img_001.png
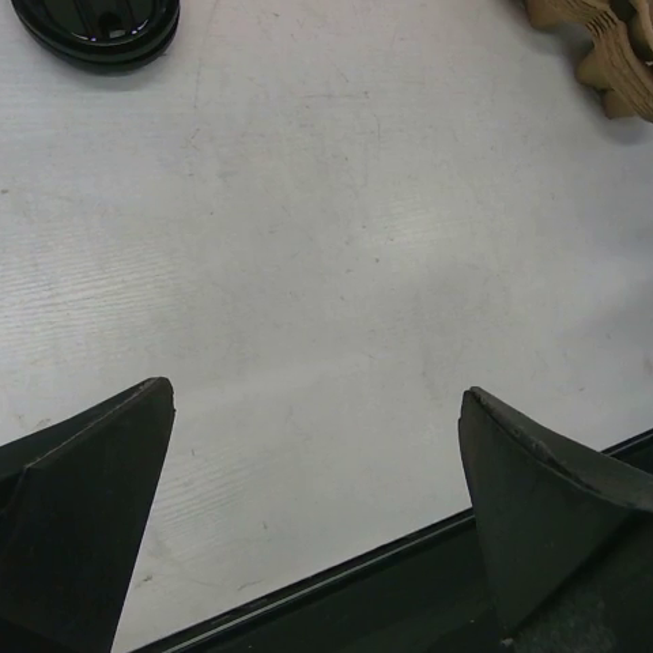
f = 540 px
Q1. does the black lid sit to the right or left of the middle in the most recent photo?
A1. Left

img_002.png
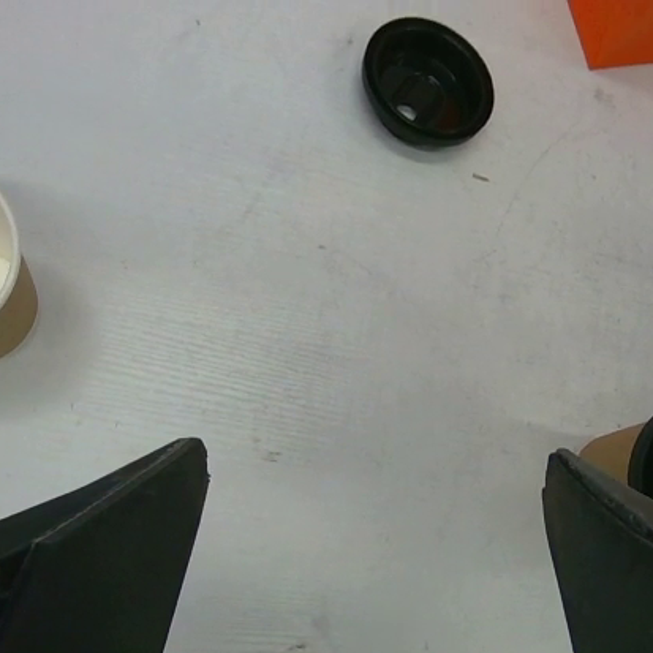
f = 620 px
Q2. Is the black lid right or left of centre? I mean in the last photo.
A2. Right

